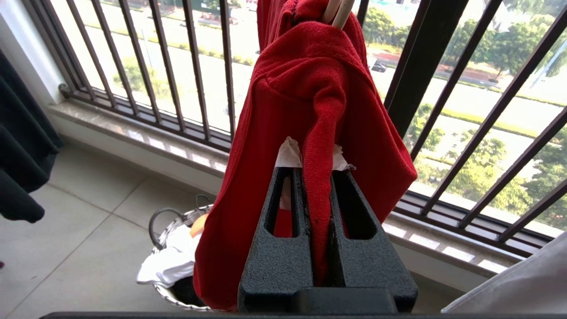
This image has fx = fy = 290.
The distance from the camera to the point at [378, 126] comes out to 13.9 cm.
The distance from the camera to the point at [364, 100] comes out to 13.5 cm.
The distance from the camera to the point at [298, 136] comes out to 13.6 cm.
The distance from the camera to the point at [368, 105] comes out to 13.6 cm.
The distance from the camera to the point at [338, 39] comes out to 13.7 cm.
